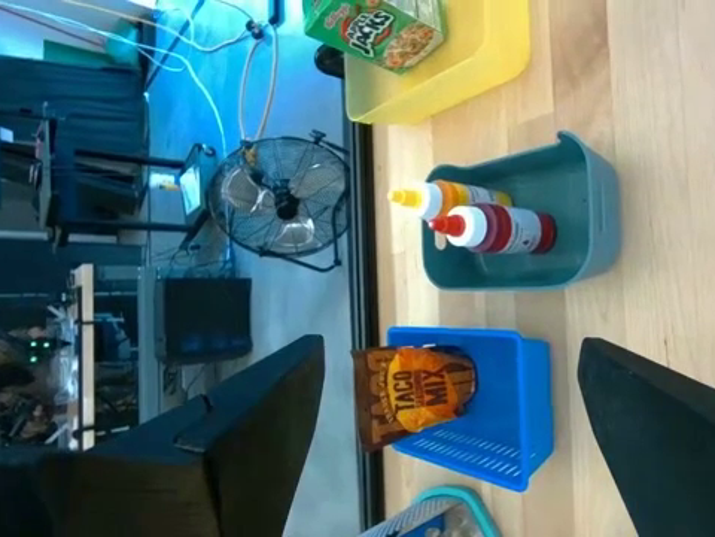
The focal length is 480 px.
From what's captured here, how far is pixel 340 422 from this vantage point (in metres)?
2.179

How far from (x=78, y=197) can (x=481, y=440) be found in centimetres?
373.1

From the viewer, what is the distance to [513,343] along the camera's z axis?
0.397m

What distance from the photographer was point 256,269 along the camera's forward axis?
9.610ft

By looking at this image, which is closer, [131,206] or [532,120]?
[532,120]

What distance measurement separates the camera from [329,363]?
2.257 metres

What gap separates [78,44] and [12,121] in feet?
2.685

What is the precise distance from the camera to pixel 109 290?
10.756 ft

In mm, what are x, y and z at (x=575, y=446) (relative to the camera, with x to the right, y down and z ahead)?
(168, 137, 353)

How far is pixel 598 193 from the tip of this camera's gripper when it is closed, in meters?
0.236

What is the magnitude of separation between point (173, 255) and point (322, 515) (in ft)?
7.131

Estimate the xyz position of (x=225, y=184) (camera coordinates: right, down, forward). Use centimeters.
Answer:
(-47.7, -30.8, 182.1)

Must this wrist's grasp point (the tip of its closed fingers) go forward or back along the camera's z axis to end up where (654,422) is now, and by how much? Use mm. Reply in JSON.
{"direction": "back", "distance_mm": 34}

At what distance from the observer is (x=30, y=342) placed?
3383mm

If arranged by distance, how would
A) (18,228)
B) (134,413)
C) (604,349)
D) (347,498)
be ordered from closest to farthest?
(604,349), (347,498), (134,413), (18,228)

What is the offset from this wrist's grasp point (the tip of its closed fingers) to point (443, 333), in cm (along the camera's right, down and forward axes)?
(5.1, 3.4, 28.9)

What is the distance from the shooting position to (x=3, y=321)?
12.341 feet

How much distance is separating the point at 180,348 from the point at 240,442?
2.855 meters

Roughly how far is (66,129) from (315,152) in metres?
3.365

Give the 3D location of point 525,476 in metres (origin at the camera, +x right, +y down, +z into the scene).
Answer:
(0.117, 0.146, 0.325)

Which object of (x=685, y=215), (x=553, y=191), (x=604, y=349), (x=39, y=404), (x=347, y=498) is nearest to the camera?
(x=604, y=349)

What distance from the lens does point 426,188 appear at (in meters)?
0.355

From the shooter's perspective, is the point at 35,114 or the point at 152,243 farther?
the point at 35,114

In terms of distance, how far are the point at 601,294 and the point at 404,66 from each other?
313 millimetres

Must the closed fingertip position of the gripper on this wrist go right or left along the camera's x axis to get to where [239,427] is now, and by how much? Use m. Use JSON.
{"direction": "left", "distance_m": 0.037}

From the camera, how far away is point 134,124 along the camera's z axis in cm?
448.2

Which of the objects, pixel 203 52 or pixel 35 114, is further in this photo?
pixel 35 114
